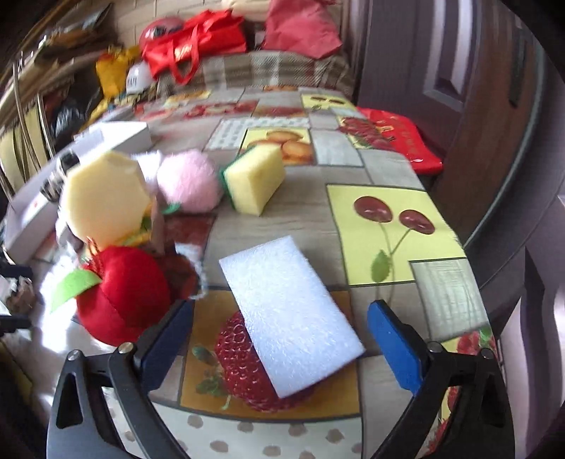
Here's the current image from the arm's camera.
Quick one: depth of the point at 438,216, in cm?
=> 18.6 centimetres
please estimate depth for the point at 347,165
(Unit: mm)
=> 242 millimetres
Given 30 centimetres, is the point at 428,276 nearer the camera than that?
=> Yep
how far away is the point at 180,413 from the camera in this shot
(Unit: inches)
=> 3.3 inches
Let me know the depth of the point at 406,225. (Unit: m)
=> 0.177 metres
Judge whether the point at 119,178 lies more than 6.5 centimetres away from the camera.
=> Yep
